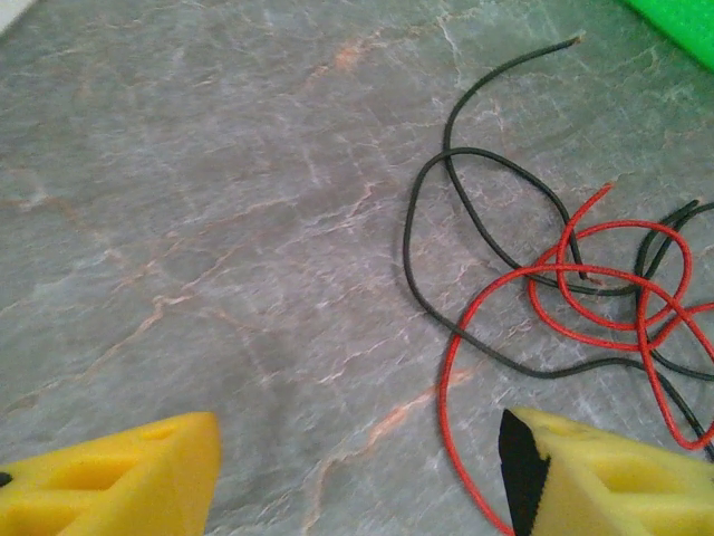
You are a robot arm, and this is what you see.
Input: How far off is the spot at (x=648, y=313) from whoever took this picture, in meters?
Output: The distance between the lens and the spot at (x=648, y=313) is 0.22 m.
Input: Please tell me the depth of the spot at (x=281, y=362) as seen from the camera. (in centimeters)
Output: From the lens, the spot at (x=281, y=362) is about 18 cm away.
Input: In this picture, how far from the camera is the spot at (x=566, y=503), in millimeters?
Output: Looking through the camera, the spot at (x=566, y=503) is about 65 mm away.
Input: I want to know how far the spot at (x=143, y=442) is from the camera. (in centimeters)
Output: Relative to the camera, the spot at (x=143, y=442) sits at a depth of 8 cm.
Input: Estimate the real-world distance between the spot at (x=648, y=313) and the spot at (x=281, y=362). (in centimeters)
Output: The distance separating the spot at (x=648, y=313) and the spot at (x=281, y=362) is roughly 19 cm.
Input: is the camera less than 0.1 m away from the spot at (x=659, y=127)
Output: no
